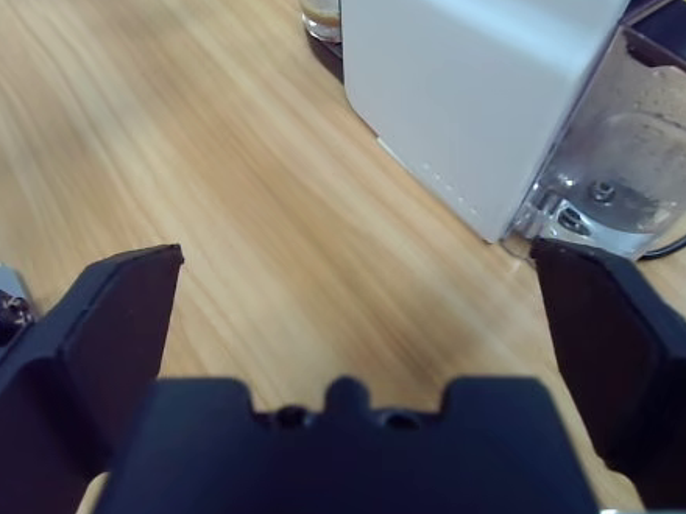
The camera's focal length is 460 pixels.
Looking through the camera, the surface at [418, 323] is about 29.2 centimetres away.
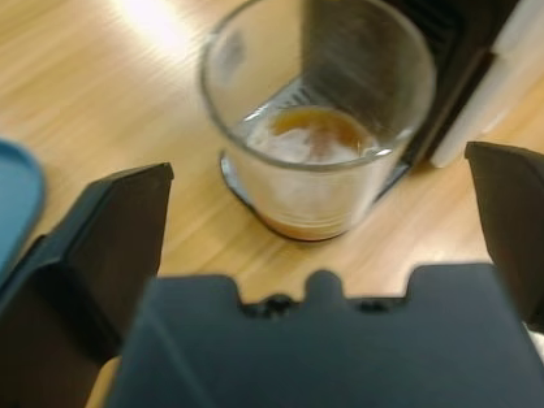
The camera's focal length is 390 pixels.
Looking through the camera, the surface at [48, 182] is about 23.2 centimetres away.
